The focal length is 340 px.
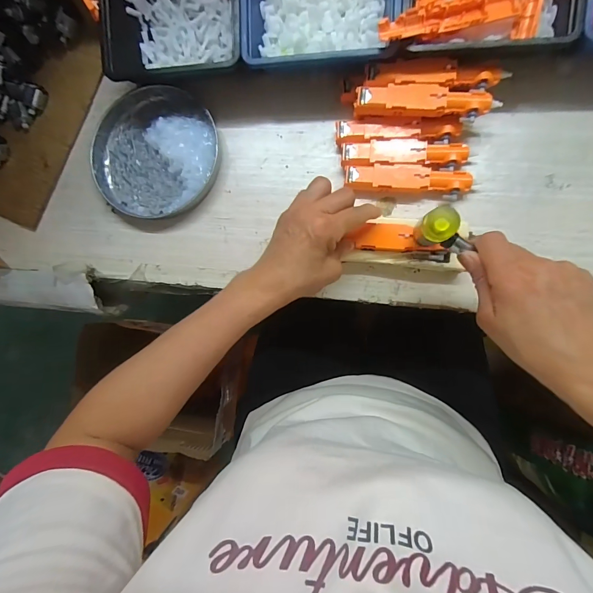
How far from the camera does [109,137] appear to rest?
0.39 m

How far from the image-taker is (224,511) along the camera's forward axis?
0.624 ft

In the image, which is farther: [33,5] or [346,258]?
[33,5]

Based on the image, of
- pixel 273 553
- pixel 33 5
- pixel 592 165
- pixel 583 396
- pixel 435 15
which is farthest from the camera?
pixel 33 5

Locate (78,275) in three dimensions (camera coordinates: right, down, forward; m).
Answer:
(-0.252, -0.024, 0.389)

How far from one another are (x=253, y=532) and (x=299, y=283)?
16.6 cm

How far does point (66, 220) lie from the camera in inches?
15.42

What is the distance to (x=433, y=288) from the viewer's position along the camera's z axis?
33.5 centimetres

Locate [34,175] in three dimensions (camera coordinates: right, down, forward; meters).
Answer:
(-0.323, -0.150, 0.415)

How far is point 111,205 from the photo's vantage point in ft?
1.27

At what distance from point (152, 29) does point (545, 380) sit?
0.50 metres

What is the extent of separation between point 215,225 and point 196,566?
0.978 ft

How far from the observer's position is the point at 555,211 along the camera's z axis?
0.33 m

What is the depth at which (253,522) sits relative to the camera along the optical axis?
0.589 feet

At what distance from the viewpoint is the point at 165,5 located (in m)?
0.37

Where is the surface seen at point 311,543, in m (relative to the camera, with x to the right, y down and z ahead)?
(0.008, 0.124, 0.169)

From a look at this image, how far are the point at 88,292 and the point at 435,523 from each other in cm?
39.9

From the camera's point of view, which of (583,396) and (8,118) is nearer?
(583,396)

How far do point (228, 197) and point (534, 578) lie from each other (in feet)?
1.25

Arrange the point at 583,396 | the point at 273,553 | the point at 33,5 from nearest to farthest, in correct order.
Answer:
1. the point at 273,553
2. the point at 583,396
3. the point at 33,5

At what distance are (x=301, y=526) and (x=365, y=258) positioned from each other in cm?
23.0

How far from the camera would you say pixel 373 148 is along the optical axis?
333 millimetres

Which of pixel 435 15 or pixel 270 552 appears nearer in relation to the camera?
pixel 270 552
